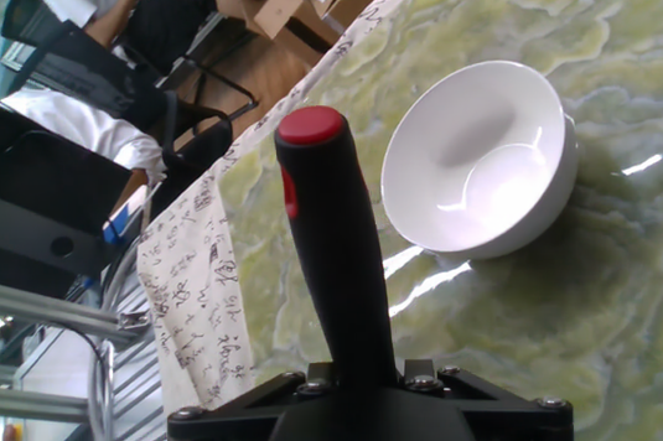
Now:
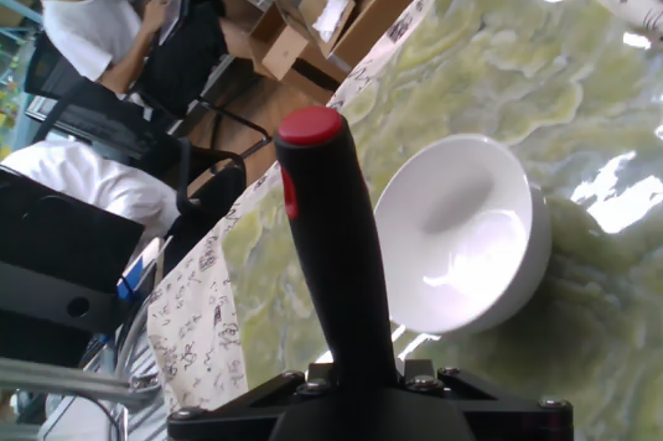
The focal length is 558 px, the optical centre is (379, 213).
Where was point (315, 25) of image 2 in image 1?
out of view
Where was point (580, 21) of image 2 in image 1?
out of view
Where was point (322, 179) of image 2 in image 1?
on the gripper
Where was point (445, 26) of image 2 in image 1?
out of view
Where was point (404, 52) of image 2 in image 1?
out of view
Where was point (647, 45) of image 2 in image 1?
out of view
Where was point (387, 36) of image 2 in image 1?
out of view
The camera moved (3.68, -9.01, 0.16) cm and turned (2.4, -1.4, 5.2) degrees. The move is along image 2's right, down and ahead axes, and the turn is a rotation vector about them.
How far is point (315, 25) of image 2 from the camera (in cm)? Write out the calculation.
Same point in image 1: out of view, so can't triangulate
Depth by eye ~ 179.2 cm
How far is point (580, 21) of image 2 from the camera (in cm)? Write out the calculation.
Same point in image 1: out of view, so can't triangulate
Depth by eye ~ 54.0 cm
